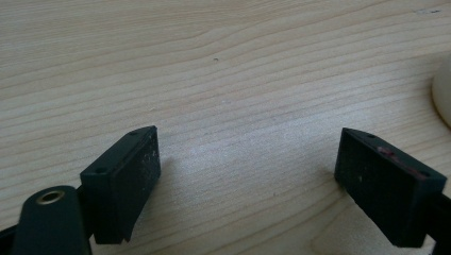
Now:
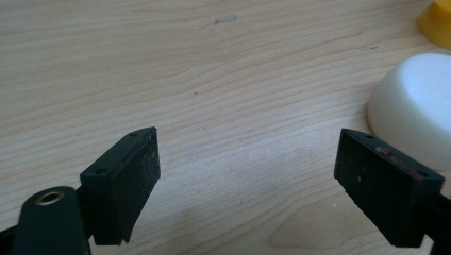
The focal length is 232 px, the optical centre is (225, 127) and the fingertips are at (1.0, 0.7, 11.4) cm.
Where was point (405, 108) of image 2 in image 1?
out of view
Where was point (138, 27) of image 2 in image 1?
out of view
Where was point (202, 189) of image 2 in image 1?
[225, 177]
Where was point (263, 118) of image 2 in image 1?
[299, 92]
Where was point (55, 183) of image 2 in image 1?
[46, 161]
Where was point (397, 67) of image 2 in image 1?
out of view
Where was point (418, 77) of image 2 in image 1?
out of view
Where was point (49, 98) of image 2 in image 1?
[41, 60]
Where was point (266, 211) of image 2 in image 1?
[306, 208]
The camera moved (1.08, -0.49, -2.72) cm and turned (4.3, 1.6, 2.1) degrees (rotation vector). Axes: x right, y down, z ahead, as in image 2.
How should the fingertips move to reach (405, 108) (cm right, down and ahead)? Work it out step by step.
In image 1: out of view, so can't triangulate
Estimated depth ≈ 11.8 cm
Right of the camera = (x − centre x) × depth / focal length = (405 − 225) × 11.8 / 232 = 9.2 cm
Down from the camera = (y − centre y) × depth / focal length = (108 − 127) × 11.8 / 232 = -1.0 cm
Offset = (right, down, depth) − fingertips = (9.2, -1.0, 11.8) − (1.0, 0.7, 11.4) = (8.2, -1.7, 0.4) cm
Between the fingers? no
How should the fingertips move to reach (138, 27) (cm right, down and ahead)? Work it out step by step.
In image 1: out of view, so can't triangulate
Estimated depth ≈ 20.6 cm
Right of the camera = (x − centre x) × depth / focal length = (138 − 225) × 20.6 / 232 = -7.7 cm
Down from the camera = (y − centre y) × depth / focal length = (27 − 127) × 20.6 / 232 = -8.9 cm
Offset = (right, down, depth) − fingertips = (-7.7, -8.9, 20.6) − (1.0, 0.7, 11.4) = (-8.7, -9.6, 9.2) cm
Between the fingers? no
